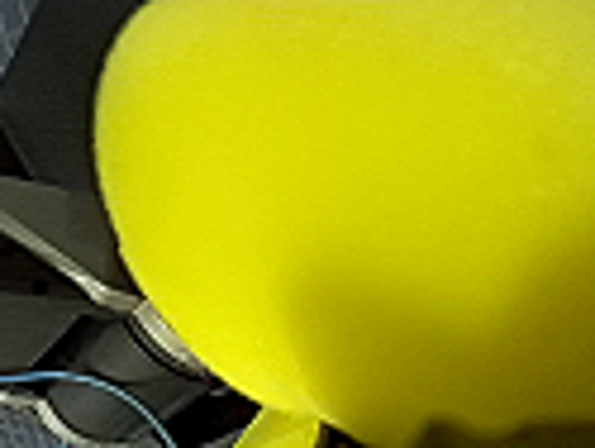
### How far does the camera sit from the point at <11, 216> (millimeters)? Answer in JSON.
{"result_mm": 249}

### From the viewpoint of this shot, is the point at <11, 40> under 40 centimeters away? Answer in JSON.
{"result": false}

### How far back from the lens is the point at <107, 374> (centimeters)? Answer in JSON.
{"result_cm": 28.9}

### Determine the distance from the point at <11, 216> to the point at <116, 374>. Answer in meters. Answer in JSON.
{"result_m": 0.122}

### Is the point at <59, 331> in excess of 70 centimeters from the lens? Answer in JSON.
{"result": false}

